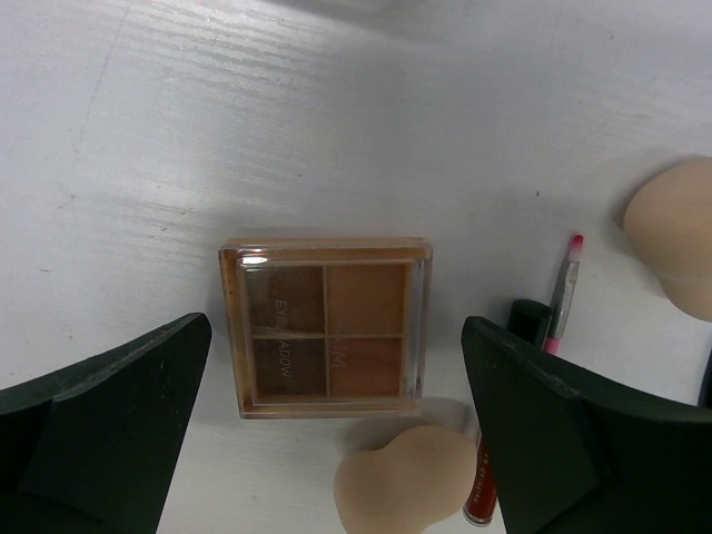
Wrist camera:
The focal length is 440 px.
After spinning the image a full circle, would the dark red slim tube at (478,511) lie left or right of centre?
right

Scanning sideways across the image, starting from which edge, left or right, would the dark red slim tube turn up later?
left

